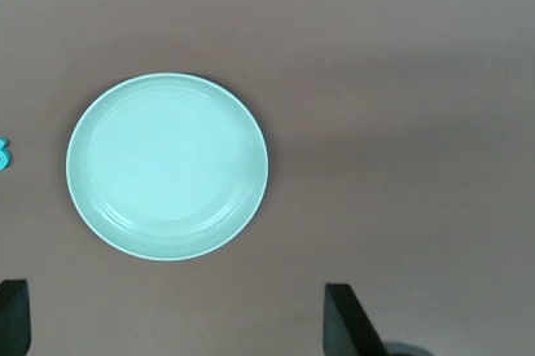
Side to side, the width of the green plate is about 7.8 in.
